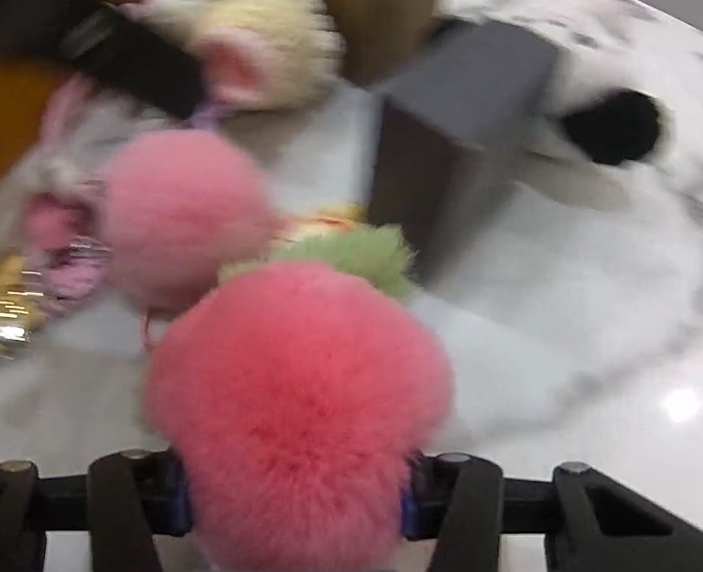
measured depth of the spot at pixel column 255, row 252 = 17.5 cm
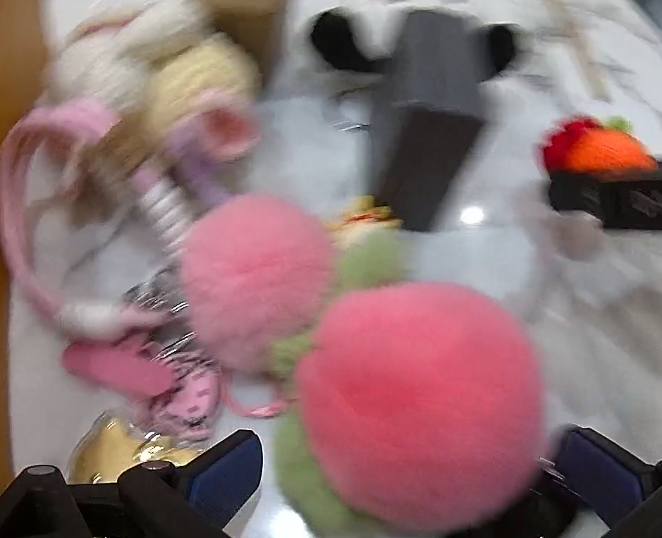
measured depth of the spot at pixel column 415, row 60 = 18.4 cm
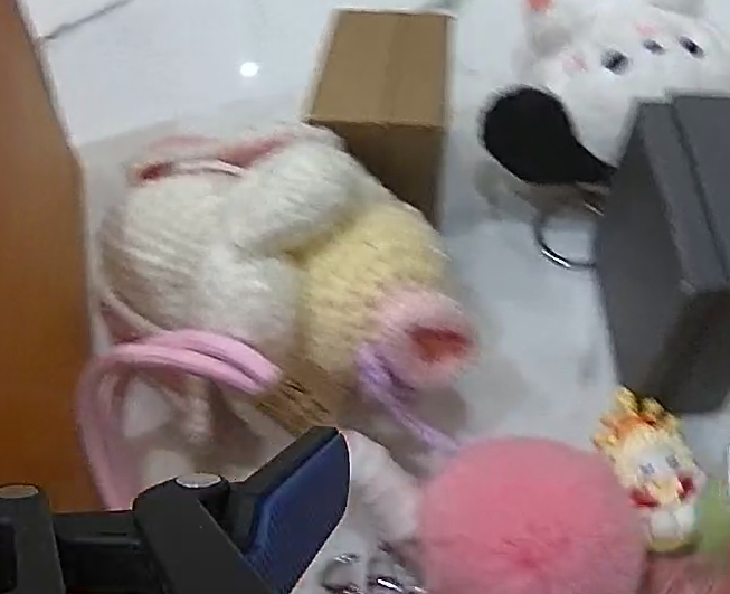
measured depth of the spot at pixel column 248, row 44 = 37.1 cm
